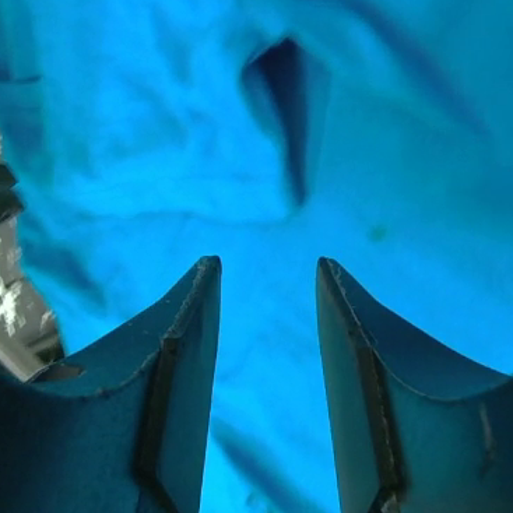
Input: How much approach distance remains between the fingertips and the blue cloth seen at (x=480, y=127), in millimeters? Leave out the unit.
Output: 31
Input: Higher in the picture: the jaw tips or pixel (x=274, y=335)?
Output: the jaw tips
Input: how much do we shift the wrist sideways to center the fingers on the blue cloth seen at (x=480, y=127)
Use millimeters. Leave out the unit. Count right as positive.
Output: 59
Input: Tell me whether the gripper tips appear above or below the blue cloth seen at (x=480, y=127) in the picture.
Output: below
